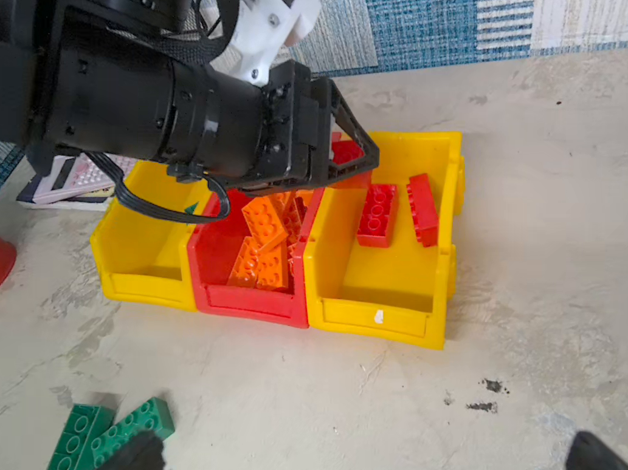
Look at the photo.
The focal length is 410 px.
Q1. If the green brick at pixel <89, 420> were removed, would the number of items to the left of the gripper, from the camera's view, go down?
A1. Yes.

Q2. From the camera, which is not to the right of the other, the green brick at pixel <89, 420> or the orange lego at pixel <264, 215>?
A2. The green brick.

